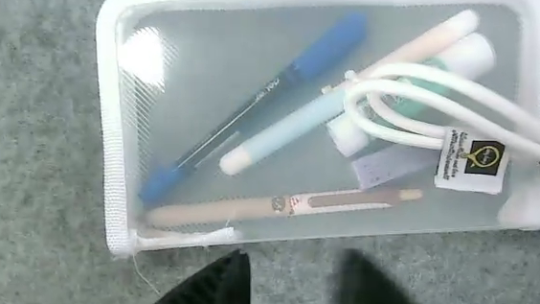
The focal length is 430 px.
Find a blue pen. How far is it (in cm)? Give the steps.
Pixel: (347, 35)
Edges: (142, 200), (366, 19)
Size in pixels = √((366 - 142)² + (200 - 19)²) = 288 px
Physical size ≈ 14.6 cm
Depth = focal length · physical size / size in pixels = 430 · 14.6 / 288 = 21.8 cm
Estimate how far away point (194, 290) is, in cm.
11.4
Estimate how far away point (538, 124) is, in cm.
19.3
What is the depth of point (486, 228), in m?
0.23
